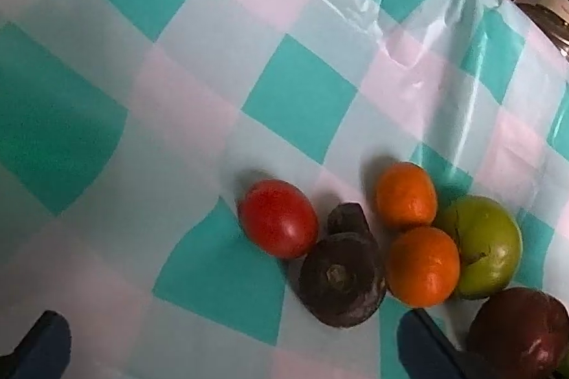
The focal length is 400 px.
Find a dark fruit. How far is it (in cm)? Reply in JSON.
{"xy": [342, 269], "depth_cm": 17.0}
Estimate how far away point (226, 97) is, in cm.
20.4
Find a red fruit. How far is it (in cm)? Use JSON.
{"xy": [278, 216], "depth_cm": 18.0}
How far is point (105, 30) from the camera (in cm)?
15.9
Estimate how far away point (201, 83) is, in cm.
19.8
